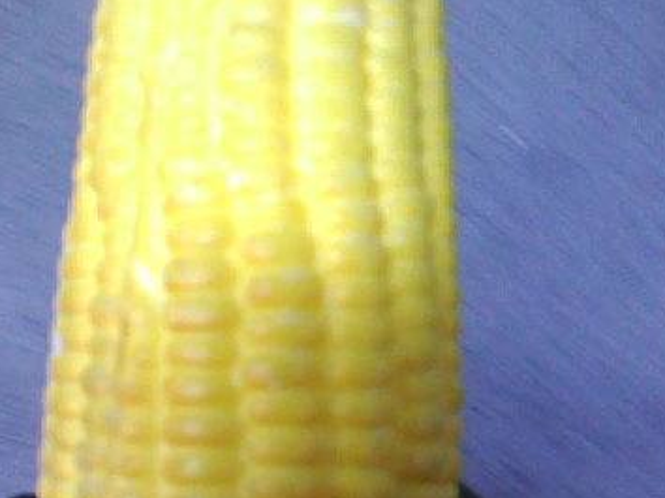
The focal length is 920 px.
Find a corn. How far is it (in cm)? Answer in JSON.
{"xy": [248, 485], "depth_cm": 7.9}
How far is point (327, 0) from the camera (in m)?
0.090
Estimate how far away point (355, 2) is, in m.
0.091
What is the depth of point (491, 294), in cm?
32.8
